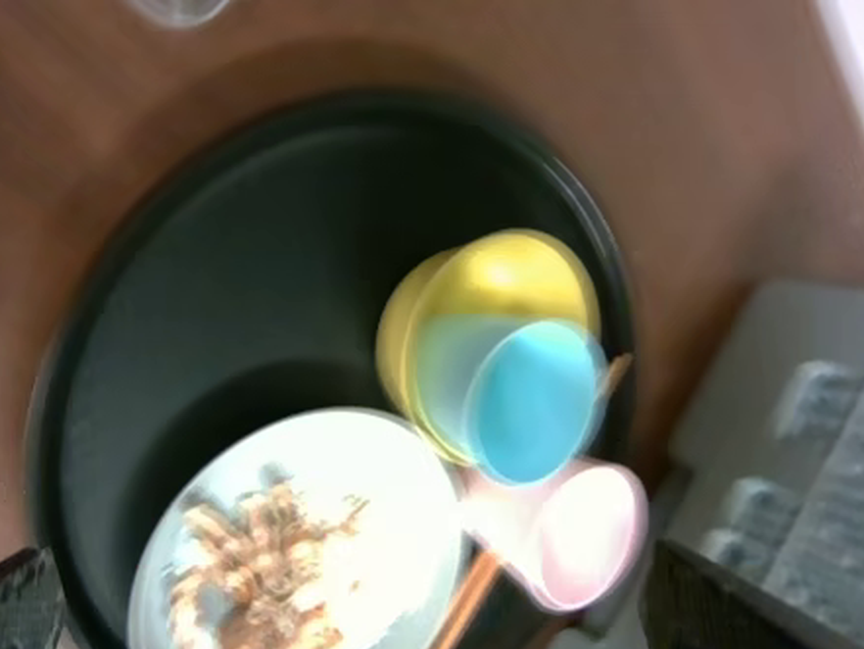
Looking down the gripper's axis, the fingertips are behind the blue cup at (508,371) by 0.198 metres.
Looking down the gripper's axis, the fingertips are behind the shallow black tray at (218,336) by 0.203 metres.
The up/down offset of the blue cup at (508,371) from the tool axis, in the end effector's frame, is 0.068 metres down.
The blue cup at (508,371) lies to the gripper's right.
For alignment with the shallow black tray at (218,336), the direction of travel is left.
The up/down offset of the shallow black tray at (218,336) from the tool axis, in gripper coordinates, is 0.052 metres down.
